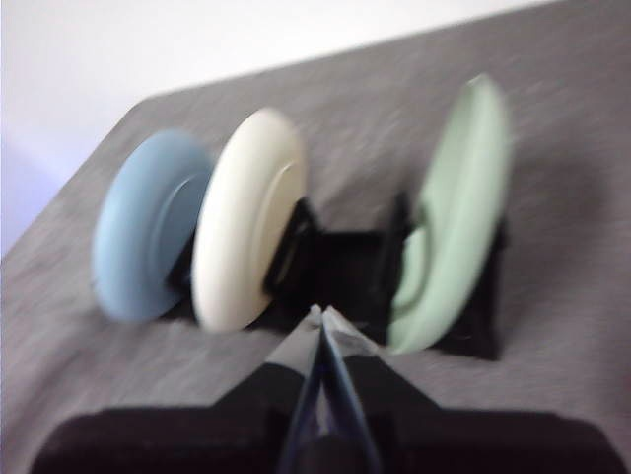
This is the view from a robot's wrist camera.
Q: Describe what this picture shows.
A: A blurry view from a gripper shows a blue, a cream and a pale green plate standing upright in a black rack on a grey surface.
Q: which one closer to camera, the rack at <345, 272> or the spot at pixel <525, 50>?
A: rack at <345, 272>
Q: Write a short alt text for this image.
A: Three pastel plates stand in a black rack in front of a robot gripper.
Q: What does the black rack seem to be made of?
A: Probably plastic
